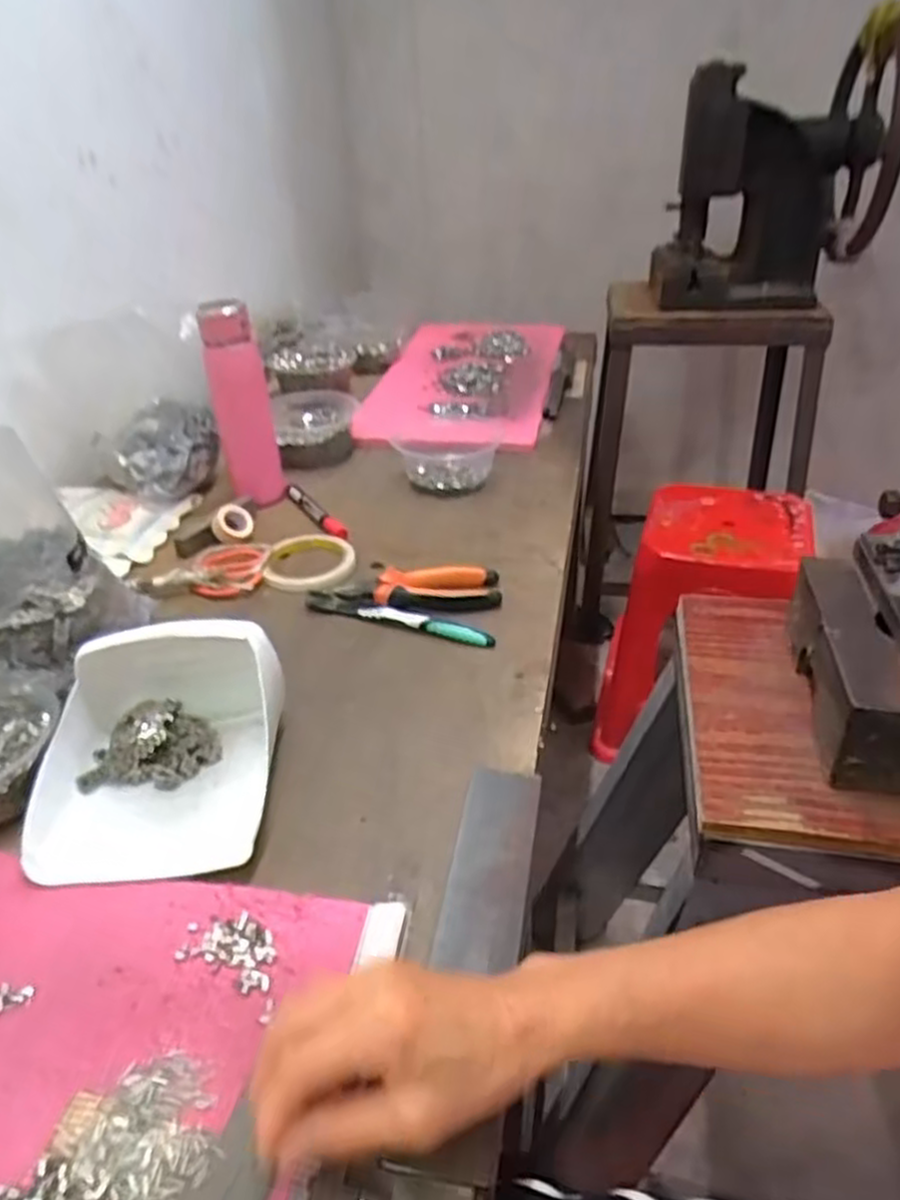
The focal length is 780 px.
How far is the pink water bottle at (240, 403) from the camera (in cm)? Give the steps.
Edges: (220, 300), (261, 507)
Actual size across the line of sight ≈ 23.7 cm
Size in pixels = √((261 − 220)² + (507 − 300)²) = 211 px
Depth = focal length × actual size ÷ size in pixels = 780 × 23.7 ÷ 211 = 87.6 cm
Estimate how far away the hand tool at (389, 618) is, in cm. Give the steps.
Edges: (308, 599), (495, 641)
Actual size across the line of sight ≈ 17.3 cm
Size in pixels = √((495 − 308)² + (641 − 599)²) = 192 px
Depth = focal length × actual size ÷ size in pixels = 780 × 17.3 ÷ 192 = 70.3 cm
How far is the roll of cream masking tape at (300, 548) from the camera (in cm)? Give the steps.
Edges: (262, 570), (356, 556)
Actual size across the line of sight ≈ 9.8 cm
Size in pixels = √((356 − 262)² + (570 − 556)²) = 95 px
Depth = focal length × actual size ÷ size in pixels = 780 × 9.8 ÷ 95 = 80.5 cm
